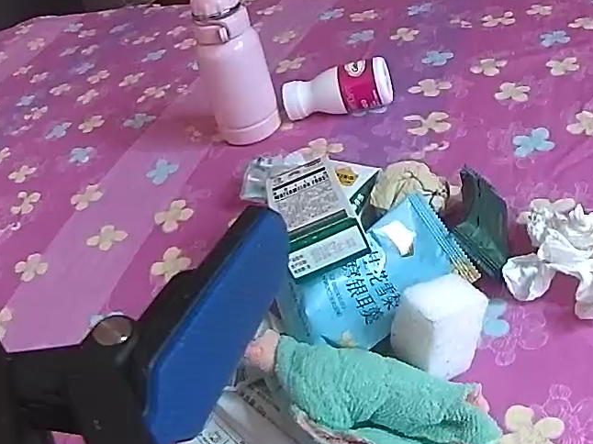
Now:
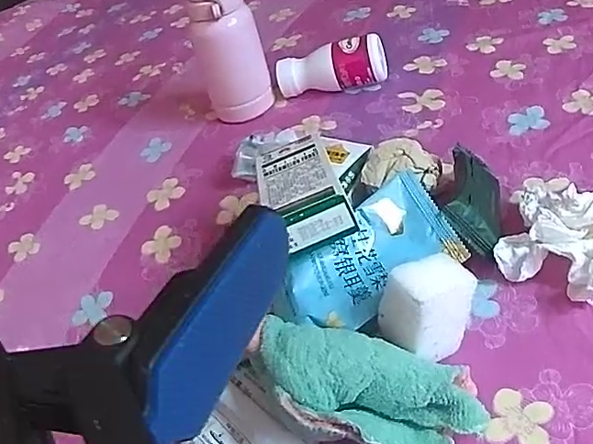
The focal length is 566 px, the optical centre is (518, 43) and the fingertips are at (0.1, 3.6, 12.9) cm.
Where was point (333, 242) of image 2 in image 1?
[345, 264]
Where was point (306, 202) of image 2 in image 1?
[317, 225]
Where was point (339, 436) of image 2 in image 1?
out of view
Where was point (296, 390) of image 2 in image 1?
[312, 408]
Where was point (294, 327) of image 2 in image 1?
[308, 347]
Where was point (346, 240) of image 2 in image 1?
[358, 262]
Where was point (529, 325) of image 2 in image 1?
[538, 342]
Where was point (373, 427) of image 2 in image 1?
[387, 443]
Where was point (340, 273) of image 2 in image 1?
[352, 294]
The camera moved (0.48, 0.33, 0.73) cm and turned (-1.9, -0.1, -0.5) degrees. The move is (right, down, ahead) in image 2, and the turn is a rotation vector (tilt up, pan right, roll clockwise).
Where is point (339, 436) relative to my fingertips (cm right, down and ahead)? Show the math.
In image 1: out of view, so can't triangulate
Depth ≈ 22.7 cm
Right of the camera ≈ -9.2 cm
Down from the camera ≈ 20.1 cm
Offset = (right, down, depth) − fingertips = (-9.2, 20.1, 22.7) − (0.1, 3.6, 12.9) = (-9.3, 16.5, 9.8) cm
Between the fingers? no
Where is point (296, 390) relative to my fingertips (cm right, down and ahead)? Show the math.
In image 1: (312, 408)
Lens distortion: too large to triangulate
Depth ≈ 20.8 cm
Right of the camera ≈ -10.1 cm
Down from the camera ≈ 15.9 cm
Offset = (right, down, depth) − fingertips = (-10.1, 15.9, 20.8) − (0.1, 3.6, 12.9) = (-10.2, 12.3, 7.9) cm
Between the fingers? no
